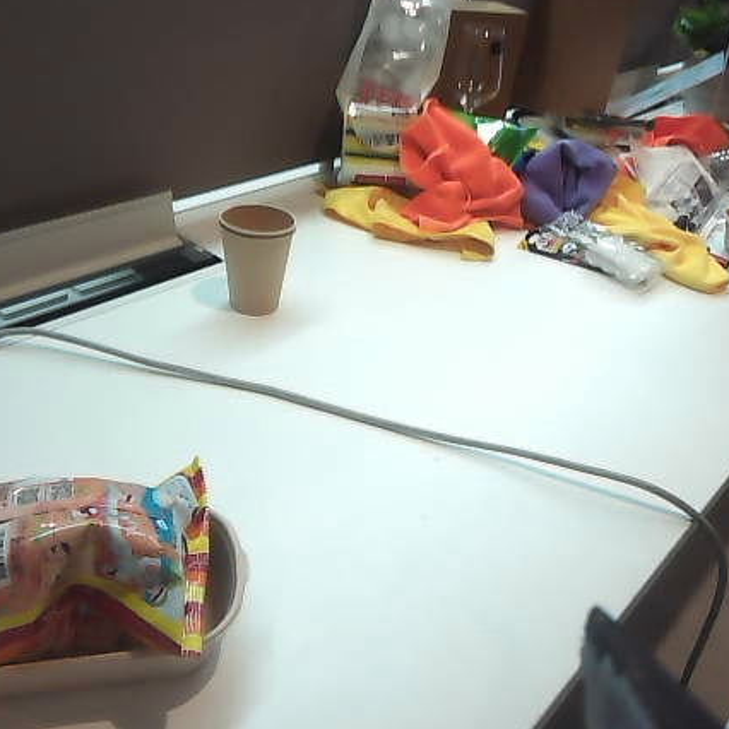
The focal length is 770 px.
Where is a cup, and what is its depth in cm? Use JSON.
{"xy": [255, 231], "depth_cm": 81.1}
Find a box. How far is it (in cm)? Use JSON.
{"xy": [471, 12], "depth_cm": 111.5}
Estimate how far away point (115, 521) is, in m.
0.41
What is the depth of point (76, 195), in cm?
87.3
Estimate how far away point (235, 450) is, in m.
0.63
